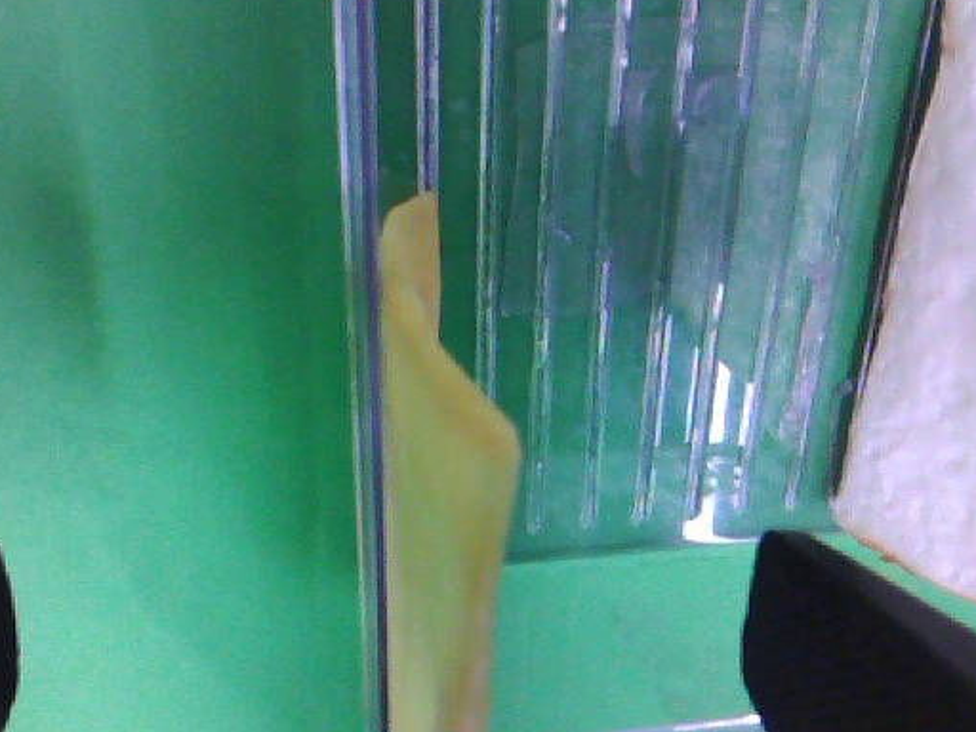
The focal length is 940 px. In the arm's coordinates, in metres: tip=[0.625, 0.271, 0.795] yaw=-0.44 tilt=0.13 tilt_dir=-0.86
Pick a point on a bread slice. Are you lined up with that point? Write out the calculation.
Bread slice: at (914, 498)
Where the gripper would land: (379, 603)
Gap right in the image: about 0.105 m
Gap up in the image: about -0.015 m (as if seen from straight overhead; perspective puts the point's pixel above the landing spot)
Image right, in the arm's axes = (cos(yaw), sin(yaw)) = (cos(-0.44), sin(-0.44)) = (0.905, -0.426)
Image up, in the arm's axes = (-sin(yaw), cos(yaw)) = (0.426, 0.905)
Move = gap right * image right + gap up * image up = 0.105 * (0.905, -0.426) + (-0.015) * (0.426, 0.905) = (0.089, -0.058) m
Target = tip + move = (0.625, 0.271) + (0.089, -0.058) = (0.714, 0.213) m
Distance to move = sqrt(0.089^2 + (-0.058)^2) = 0.106 m
Lined up (within 0.02 m)? 0.106 >= 0.02, so no
